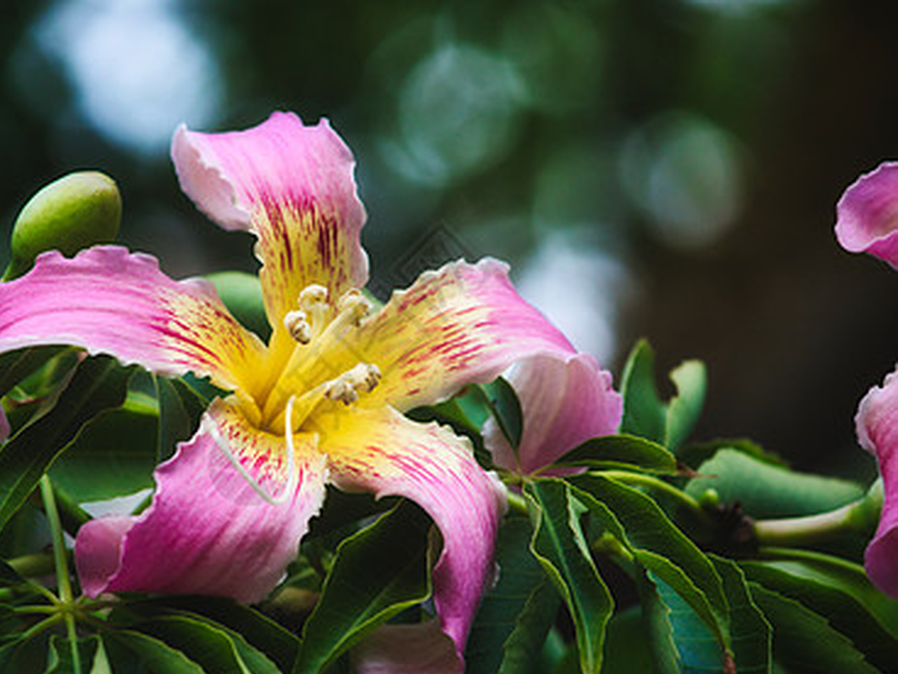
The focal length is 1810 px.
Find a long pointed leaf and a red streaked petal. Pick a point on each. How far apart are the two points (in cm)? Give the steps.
Long pointed leaf: pixel (572, 572), depth ≈ 34.7 cm
Red streaked petal: pixel (211, 518), depth ≈ 32.6 cm
Offset across the image ≈ 6.9 cm
Depth offset = 34.7 - 32.6 = 2.1 cm
Total distance = √(offset across the image² + depth offset²) = √(6.9² + 2.1²) = 7.2 cm
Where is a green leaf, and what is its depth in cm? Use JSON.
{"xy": [37, 452], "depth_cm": 35.1}
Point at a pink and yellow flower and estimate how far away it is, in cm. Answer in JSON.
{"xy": [286, 389], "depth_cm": 38.1}
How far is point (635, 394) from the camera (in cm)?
45.5
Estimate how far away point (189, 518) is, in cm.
32.4
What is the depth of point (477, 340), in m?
0.38
